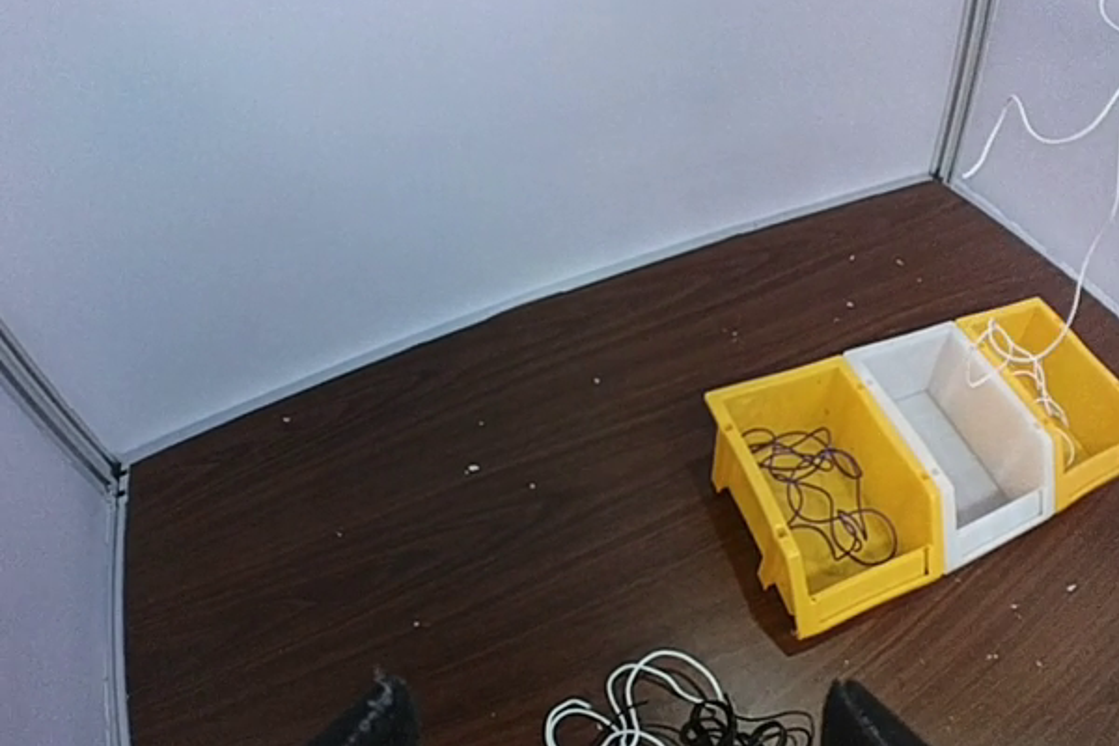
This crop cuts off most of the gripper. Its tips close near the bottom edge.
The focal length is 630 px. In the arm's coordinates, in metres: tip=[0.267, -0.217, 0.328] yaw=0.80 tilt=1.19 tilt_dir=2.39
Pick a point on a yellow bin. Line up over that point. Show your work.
Yellow bin: at (827, 592)
Where the gripper would land: below the image
Gap right in the image: about 0.120 m
Gap up in the image: about 0.143 m
Image right, in the arm's axes = (cos(yaw), sin(yaw)) = (cos(0.80), sin(0.80)) = (0.697, 0.717)
Image up, in the arm's axes = (-sin(yaw), cos(yaw)) = (-0.717, 0.697)
Move = gap right * image right + gap up * image up = 0.120 * (0.697, 0.717) + 0.143 * (-0.717, 0.697) = (-0.019, 0.186) m
New position = tip + move = (0.267, -0.217) + (-0.019, 0.186) = (0.248, -0.031) m
Distance to move = sqrt((-0.019)^2 + 0.186^2) = 0.187 m
Lined up before moving (within 0.02 m)? 0.187 >= 0.02, so no
